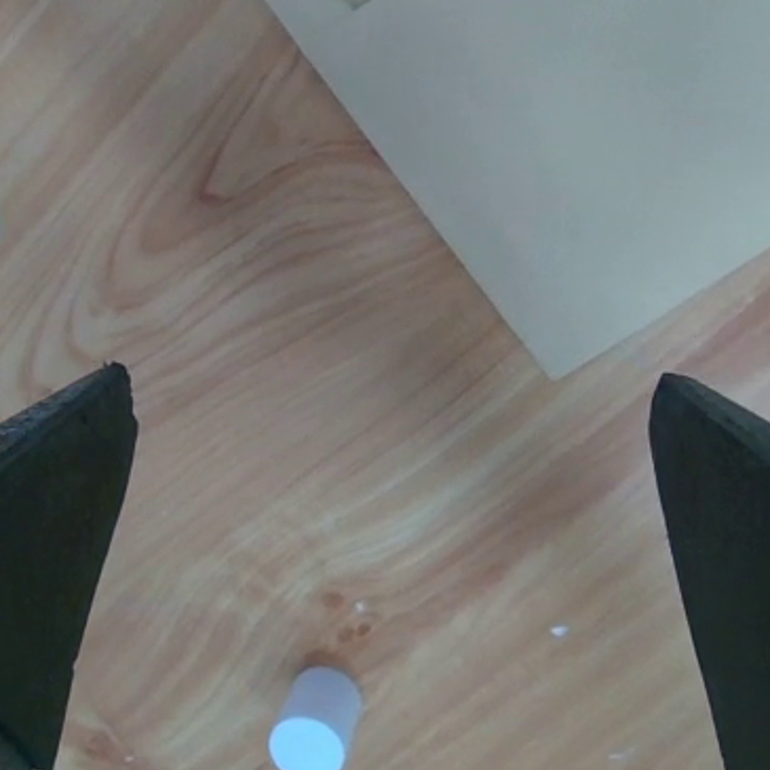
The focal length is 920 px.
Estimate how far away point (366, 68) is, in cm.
19.9
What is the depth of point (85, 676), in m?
0.26
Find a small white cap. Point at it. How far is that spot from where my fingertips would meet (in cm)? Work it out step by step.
Where the fingertips would meet: at (391, 394), depth: about 14.9 cm
Small white cap: at (313, 733), depth: about 22.6 cm
Forward = object depth - fingertip depth = 22.6 - 14.9 = 7.7 cm
Right of the fingertips: about -2.0 cm
Down from the fingertips: about 9.3 cm
Straight-line distance = sqrt(forward^2 + right^2 + down^2) = sqrt(7.7^2 + (-2.0)^2 + 9.3^2) = 12.2 cm
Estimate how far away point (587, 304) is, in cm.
20.5
